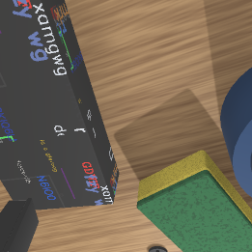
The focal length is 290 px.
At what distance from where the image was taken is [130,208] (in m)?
0.281

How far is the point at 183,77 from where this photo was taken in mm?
201

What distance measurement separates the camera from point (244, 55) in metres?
0.187

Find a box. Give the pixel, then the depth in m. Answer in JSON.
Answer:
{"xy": [3, 48], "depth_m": 0.166}

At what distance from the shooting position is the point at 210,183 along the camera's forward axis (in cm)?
21.2

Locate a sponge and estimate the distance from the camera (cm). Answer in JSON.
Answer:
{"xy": [201, 211], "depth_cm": 22.9}
